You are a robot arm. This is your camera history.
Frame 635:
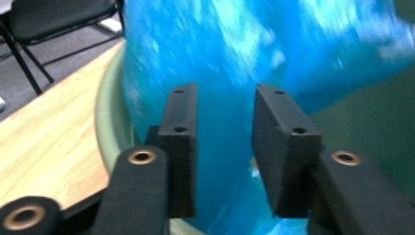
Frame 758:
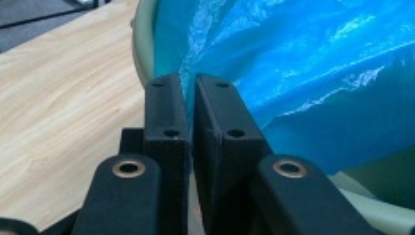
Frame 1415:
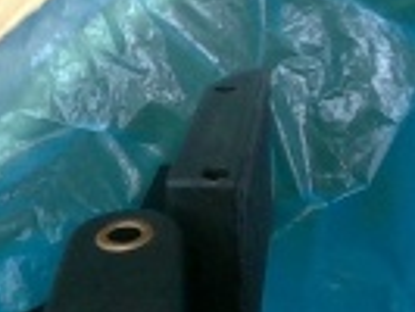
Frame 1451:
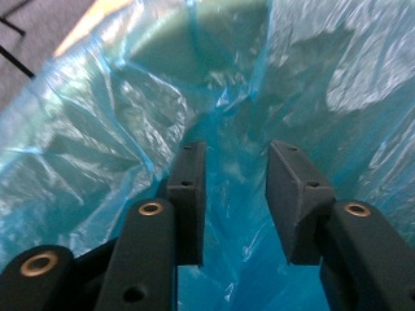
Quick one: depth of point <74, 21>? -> 1.193 m
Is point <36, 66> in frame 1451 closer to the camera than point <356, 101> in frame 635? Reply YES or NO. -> NO
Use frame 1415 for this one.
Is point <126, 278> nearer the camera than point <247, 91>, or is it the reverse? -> Point <126, 278>
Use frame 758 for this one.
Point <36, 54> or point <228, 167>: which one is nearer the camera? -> Point <228, 167>
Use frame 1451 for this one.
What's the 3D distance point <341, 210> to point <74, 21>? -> 1.404 m
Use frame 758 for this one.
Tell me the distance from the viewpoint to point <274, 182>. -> 0.071 m
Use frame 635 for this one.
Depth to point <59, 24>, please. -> 1.008 m
